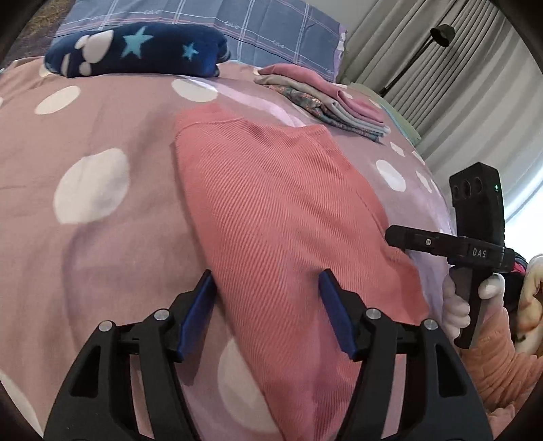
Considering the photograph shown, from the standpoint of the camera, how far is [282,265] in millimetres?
106

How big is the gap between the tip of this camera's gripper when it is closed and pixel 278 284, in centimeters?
3.0

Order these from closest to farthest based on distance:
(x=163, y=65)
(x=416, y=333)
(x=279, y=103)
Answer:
(x=416, y=333) < (x=163, y=65) < (x=279, y=103)

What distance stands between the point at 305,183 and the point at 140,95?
0.209 m

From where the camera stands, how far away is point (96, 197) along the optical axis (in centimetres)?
9.9

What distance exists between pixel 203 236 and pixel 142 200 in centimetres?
5.0

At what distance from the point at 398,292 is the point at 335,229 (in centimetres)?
8.6

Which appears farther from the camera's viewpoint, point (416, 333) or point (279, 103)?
point (279, 103)

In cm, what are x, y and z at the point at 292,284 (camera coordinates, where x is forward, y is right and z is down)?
(10.5, 1.2, 3.3)

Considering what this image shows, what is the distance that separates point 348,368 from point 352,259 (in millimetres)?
76

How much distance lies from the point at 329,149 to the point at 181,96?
7.37 inches

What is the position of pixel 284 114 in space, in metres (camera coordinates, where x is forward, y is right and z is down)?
(0.274, 0.021, -0.152)

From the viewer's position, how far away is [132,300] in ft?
0.273

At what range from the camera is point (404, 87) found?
85.6 centimetres

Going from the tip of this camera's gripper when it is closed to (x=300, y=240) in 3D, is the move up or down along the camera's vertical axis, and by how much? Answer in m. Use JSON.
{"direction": "up", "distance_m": 0.023}

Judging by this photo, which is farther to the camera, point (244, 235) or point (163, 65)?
point (163, 65)

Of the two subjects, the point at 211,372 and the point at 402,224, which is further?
the point at 402,224

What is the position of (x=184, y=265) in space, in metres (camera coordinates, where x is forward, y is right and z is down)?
(0.108, -0.048, 0.025)

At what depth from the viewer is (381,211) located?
0.191 metres

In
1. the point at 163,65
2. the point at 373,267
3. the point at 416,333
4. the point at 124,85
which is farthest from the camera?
the point at 163,65

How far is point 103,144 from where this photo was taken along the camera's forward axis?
4.74 inches

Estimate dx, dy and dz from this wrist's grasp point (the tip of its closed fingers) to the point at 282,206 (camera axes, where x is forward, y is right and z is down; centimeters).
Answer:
(0.1, 0.8, -4.3)

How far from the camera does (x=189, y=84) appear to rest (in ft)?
0.738

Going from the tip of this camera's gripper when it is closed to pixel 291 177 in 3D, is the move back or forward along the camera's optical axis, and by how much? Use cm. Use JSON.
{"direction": "forward", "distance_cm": 2.6}

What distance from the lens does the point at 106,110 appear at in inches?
5.51

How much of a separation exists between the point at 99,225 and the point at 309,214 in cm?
13.7

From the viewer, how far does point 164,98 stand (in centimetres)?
18.5
